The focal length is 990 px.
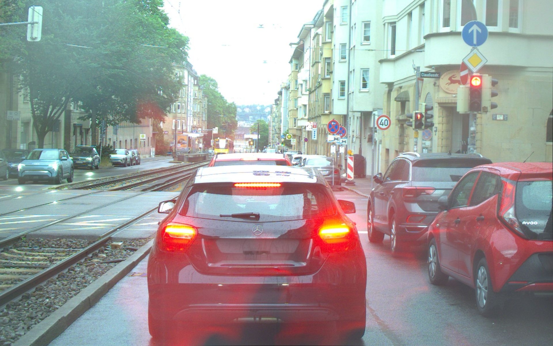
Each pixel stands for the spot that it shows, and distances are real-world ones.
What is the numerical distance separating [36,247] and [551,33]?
2319 cm

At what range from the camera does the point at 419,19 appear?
4464 cm

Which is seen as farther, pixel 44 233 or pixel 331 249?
pixel 44 233

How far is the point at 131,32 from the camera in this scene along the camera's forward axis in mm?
58321

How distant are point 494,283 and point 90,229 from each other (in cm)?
1028

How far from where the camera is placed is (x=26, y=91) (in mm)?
67275

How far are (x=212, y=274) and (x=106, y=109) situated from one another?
72.8 metres

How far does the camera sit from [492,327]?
899 cm

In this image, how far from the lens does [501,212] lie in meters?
9.32

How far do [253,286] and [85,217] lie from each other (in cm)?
1442

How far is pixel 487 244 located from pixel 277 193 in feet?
8.66

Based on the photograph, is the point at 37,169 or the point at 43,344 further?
the point at 37,169

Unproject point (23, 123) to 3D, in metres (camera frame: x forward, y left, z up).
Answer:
(67.34, 17.16, 3.10)

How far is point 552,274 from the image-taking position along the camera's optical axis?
8991mm

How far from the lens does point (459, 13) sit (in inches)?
1347

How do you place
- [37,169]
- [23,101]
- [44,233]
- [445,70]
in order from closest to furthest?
1. [44,233]
2. [445,70]
3. [37,169]
4. [23,101]

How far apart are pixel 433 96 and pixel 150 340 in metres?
31.8

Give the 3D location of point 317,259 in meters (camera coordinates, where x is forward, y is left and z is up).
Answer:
(7.37, -0.32, -0.67)

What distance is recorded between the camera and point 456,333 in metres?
8.68

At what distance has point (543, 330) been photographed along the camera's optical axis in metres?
8.85

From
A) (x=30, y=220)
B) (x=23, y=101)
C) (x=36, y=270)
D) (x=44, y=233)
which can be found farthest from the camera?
(x=23, y=101)

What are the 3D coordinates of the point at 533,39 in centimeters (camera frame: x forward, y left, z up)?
(3402, -891, 443)

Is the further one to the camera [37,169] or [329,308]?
[37,169]
